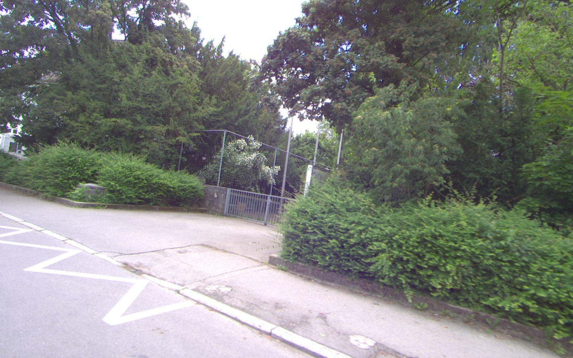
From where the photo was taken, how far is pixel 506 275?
13.4 ft

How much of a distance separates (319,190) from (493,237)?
9.51 ft

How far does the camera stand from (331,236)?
17.8ft

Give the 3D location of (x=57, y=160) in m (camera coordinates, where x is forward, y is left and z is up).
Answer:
(10.37, 7.18, 0.55)

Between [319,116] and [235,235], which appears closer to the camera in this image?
[319,116]

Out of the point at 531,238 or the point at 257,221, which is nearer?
the point at 531,238

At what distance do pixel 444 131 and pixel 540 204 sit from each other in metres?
2.14

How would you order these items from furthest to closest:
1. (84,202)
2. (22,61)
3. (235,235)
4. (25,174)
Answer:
(22,61), (25,174), (84,202), (235,235)

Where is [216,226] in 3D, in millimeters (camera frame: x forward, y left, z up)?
(9851, 2108, -1368)

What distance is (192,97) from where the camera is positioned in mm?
13995

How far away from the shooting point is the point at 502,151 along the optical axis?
6.76 metres

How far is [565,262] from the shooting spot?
4422mm

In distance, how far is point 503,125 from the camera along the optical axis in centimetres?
662

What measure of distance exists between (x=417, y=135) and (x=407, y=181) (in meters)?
1.23

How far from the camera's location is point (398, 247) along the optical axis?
15.8 ft

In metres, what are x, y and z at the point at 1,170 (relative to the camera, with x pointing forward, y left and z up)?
(12.47, 10.73, 0.32)

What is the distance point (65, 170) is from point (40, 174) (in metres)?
1.26

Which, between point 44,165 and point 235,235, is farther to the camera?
point 44,165

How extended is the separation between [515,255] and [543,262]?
11.5 inches

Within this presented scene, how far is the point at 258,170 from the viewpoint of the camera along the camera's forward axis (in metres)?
16.5

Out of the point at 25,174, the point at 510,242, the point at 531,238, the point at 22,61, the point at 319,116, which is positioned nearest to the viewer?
the point at 510,242

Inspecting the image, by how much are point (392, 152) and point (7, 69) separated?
18.0 metres

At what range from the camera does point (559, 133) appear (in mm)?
7210
